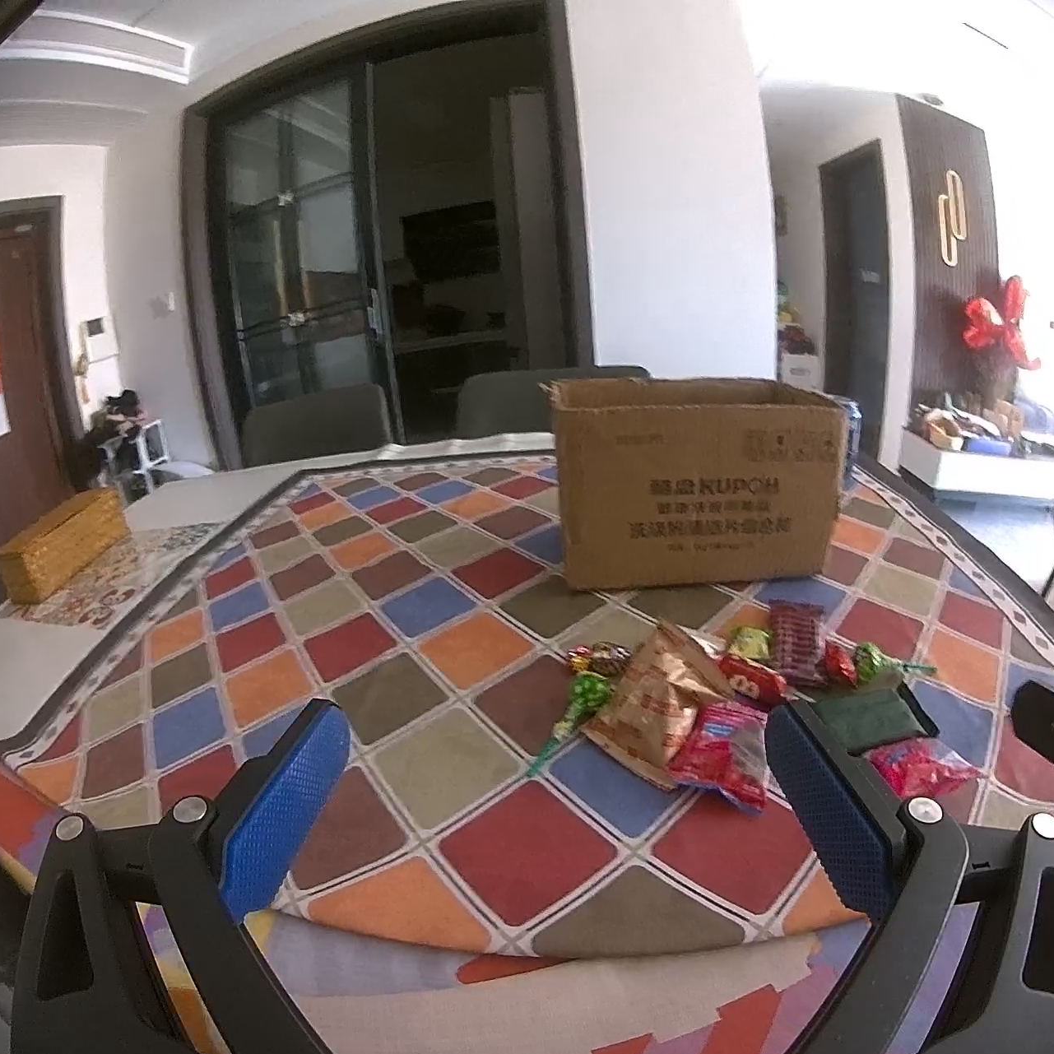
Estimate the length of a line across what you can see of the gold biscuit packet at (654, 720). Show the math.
Actual size ≈ 7.6 cm
Edge pixels: (624, 765), (703, 649)
Size in the image = √((703 − 624)² + (765 − 649)²) = 140 px
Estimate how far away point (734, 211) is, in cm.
123.9
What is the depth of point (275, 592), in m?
0.451
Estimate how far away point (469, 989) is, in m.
0.150
